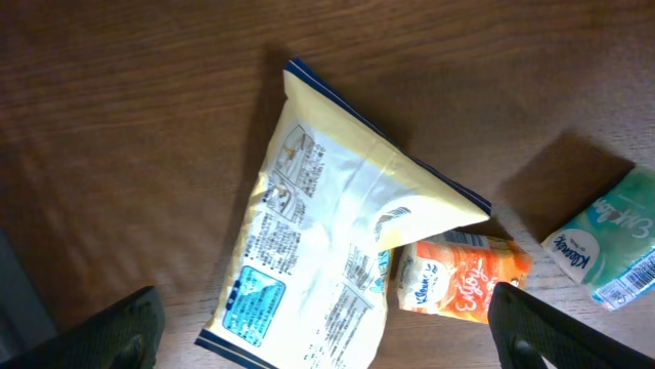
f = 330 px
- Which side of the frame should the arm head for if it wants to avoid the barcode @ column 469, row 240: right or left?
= left
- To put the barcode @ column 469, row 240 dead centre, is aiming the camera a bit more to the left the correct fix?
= no
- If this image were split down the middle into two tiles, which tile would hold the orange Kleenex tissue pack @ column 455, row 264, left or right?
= right
